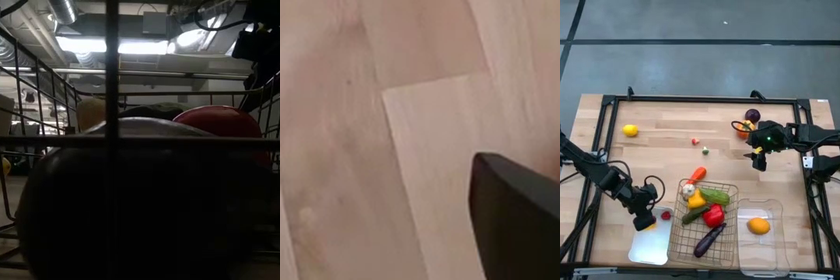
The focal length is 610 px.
Prompt: please estimate depth for point x=457, y=151
[A] 18.2cm
[B] 25.6cm
Response: B

Prompt: please estimate depth for point x=389, y=34
[A] 40.4cm
[B] 26.0cm
Response: B

Prompt: please estimate depth for point x=399, y=4
[A] 6.4cm
[B] 3.2cm
[C] 26.4cm
[D] 13.0cm
Response: C

Prompt: please estimate depth for point x=500, y=72
[A] 26.9cm
[B] 16.3cm
Response: A

Prompt: please estimate depth for point x=371, y=18
[A] 56.1cm
[B] 25.9cm
Response: B

